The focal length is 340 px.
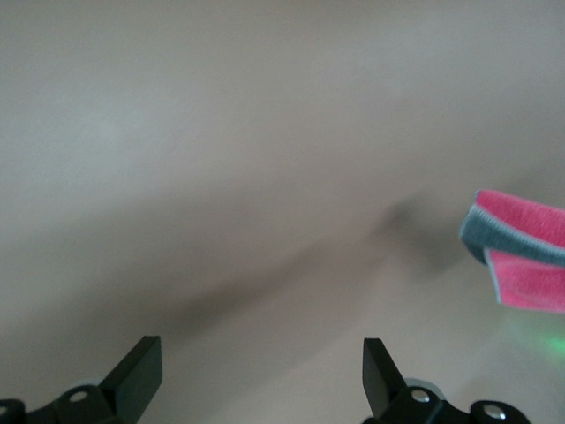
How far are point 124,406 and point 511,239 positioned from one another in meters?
0.304

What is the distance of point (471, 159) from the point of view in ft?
1.782

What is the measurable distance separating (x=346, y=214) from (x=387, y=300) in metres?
0.150

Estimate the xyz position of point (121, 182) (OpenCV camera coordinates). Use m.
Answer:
(-0.159, -0.032, 0.331)

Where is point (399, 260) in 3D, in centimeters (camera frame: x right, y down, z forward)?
(16.6, 6.4, 49.8)

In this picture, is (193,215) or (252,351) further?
(252,351)

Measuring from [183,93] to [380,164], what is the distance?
0.874ft

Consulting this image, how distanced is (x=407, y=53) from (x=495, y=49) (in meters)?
0.191

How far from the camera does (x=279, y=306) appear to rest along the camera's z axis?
1.377 feet

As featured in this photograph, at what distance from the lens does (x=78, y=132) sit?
311 mm

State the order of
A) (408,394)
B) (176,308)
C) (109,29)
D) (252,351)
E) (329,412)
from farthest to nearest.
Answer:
(329,412), (252,351), (176,308), (109,29), (408,394)

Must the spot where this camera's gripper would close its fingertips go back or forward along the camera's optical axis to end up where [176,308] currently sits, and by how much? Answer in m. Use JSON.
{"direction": "forward", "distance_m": 0.202}

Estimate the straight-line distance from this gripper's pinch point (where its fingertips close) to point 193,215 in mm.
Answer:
227

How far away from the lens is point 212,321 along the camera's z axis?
385 mm

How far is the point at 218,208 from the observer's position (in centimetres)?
37.5

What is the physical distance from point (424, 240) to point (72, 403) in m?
0.497

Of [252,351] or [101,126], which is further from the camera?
[252,351]

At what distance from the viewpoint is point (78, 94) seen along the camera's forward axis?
30.8cm

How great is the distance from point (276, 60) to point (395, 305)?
0.371 meters

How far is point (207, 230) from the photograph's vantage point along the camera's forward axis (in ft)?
1.221

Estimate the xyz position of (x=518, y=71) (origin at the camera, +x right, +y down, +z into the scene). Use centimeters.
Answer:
(39.3, -24.4, 57.1)

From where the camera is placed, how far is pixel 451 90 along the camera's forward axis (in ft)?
1.667

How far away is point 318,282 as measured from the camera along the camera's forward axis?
44.1 centimetres

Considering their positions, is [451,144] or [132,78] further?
[451,144]

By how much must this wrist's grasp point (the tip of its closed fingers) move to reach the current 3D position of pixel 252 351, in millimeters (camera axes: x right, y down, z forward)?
(-30, 100, 246)

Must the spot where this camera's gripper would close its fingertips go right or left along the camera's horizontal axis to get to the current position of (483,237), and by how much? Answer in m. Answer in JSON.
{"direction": "right", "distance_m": 0.185}

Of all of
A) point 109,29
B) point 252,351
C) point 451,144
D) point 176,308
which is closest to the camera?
point 109,29
